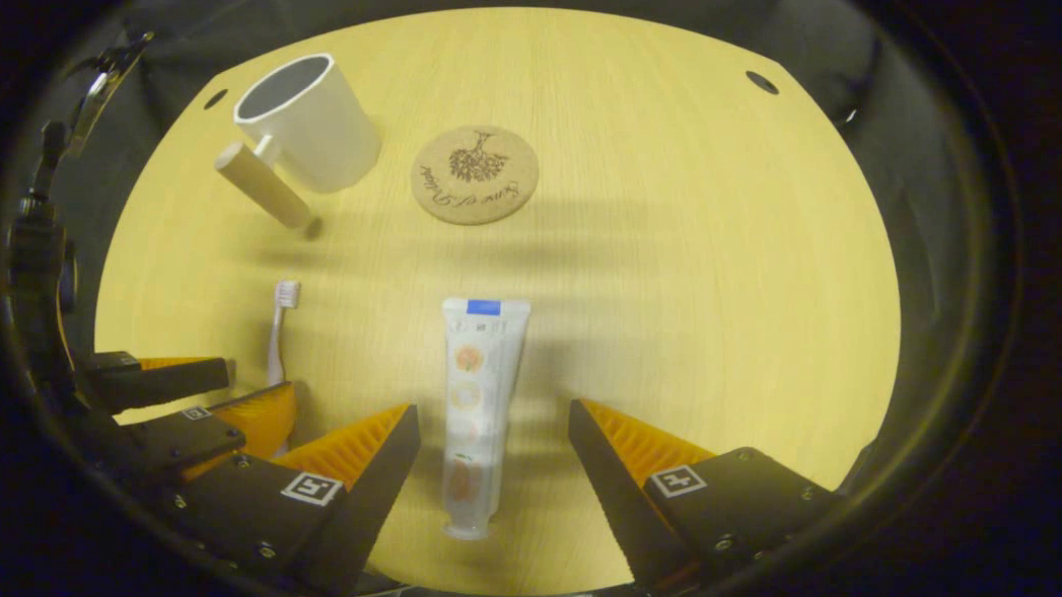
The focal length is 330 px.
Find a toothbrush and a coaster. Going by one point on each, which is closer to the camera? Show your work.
Toothbrush: at (288, 288), depth ≈ 19.5 cm
Coaster: at (477, 164), depth ≈ 22.0 cm
Compare the depths: 19.5 < 22.0
Closer: toothbrush
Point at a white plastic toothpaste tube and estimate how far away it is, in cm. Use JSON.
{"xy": [486, 321], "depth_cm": 17.5}
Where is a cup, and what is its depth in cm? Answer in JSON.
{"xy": [297, 114], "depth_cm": 14.1}
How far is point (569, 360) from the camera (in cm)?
17.6
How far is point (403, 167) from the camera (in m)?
0.230
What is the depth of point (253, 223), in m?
0.226
